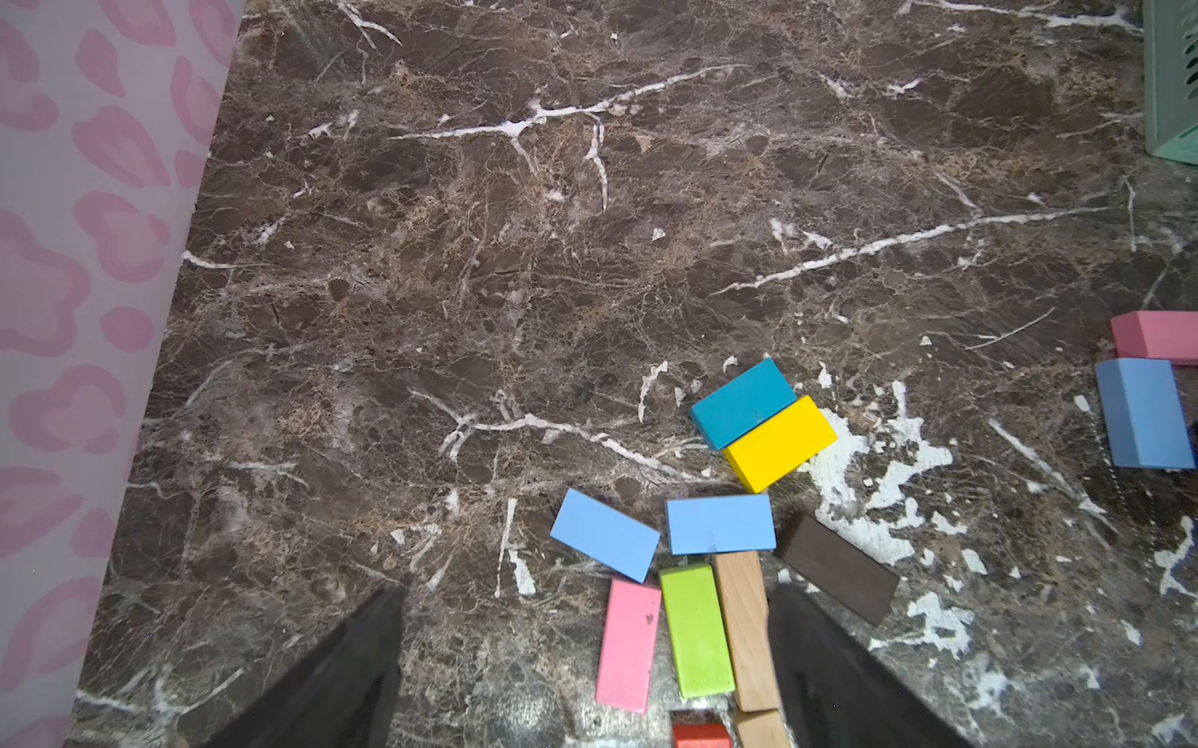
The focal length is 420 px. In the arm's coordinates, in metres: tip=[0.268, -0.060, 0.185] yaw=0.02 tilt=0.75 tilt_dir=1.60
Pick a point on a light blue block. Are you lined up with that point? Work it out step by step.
Light blue block: at (593, 528)
Going straight down, the gripper lands at: (589, 543)
Gap right in the picture ≈ 0.002 m
Gap up in the picture ≈ 0.007 m
Picture right, in the arm's axes = (cos(yaw), sin(yaw)) = (cos(0.02), sin(0.02)) = (1.000, 0.020)
Picture up, in the arm's axes = (-sin(yaw), cos(yaw)) = (-0.020, 1.000)
Move = gap right · picture right + gap up · picture up = 0.002 · (1.000, 0.020) + 0.007 · (-0.020, 1.000) = (0.002, 0.007) m
Target = tip + move = (0.268, -0.060) + (0.002, 0.007) = (0.270, -0.053) m
Length of the move = √(0.002² + 0.007²) = 0.007 m
Lined up (within 0.02 m)? 0.007 < 0.02, so yes
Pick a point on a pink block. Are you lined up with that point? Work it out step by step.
Pink block: at (634, 603)
Going straight down, the gripper lands at: (589, 543)
Gap right in the picture ≈ 0.026 m
Gap up in the picture ≈ -0.031 m
Picture right, in the arm's axes = (cos(yaw), sin(yaw)) = (cos(0.02), sin(0.02)) = (1.000, 0.020)
Picture up, in the arm's axes = (-sin(yaw), cos(yaw)) = (-0.020, 1.000)
Move = gap right · picture right + gap up · picture up = 0.026 · (1.000, 0.020) + (-0.031) · (-0.020, 1.000) = (0.027, -0.030) m
Target = tip + move = (0.268, -0.060) + (0.027, -0.030) = (0.295, -0.090) m
Length of the move = √(0.027² + (-0.030)²) = 0.040 m
Lined up (within 0.02 m)? 0.040 ≥ 0.02, so no
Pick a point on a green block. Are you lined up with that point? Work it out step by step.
Green block: at (688, 583)
Going straight down, the gripper lands at: (589, 543)
Gap right in the picture ≈ 0.058 m
Gap up in the picture ≈ -0.021 m
Picture right, in the arm's axes = (cos(yaw), sin(yaw)) = (cos(0.02), sin(0.02)) = (1.000, 0.020)
Picture up, in the arm's axes = (-sin(yaw), cos(yaw)) = (-0.020, 1.000)
Move = gap right · picture right + gap up · picture up = 0.058 · (1.000, 0.020) + (-0.021) · (-0.020, 1.000) = (0.058, -0.020) m
Target = tip + move = (0.268, -0.060) + (0.058, -0.020) = (0.326, -0.080) m
Length of the move = √(0.058² + (-0.020)²) = 0.061 m
Lined up (within 0.02 m)? 0.061 ≥ 0.02, so no
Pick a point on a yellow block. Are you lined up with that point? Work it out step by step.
Yellow block: at (788, 440)
Going straight down, the gripper lands at: (589, 543)
Gap right in the picture ≈ 0.122 m
Gap up in the picture ≈ 0.055 m
Picture right, in the arm's axes = (cos(yaw), sin(yaw)) = (cos(0.02), sin(0.02)) = (1.000, 0.020)
Picture up, in the arm's axes = (-sin(yaw), cos(yaw)) = (-0.020, 1.000)
Move = gap right · picture right + gap up · picture up = 0.122 · (1.000, 0.020) + 0.055 · (-0.020, 1.000) = (0.121, 0.057) m
Target = tip + move = (0.268, -0.060) + (0.121, 0.057) = (0.389, -0.003) m
Length of the move = √(0.121² + 0.057²) = 0.134 m
Lined up (within 0.02 m)? 0.134 ≥ 0.02, so no
